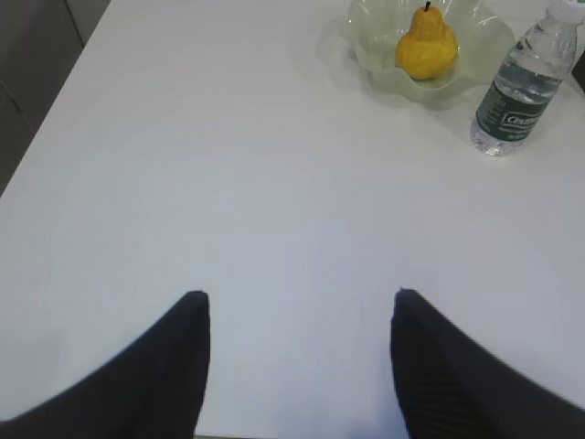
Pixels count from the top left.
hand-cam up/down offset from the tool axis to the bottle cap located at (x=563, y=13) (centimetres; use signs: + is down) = -8.7
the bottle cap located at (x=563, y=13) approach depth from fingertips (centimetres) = 33.5
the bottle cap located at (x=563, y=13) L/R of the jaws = right
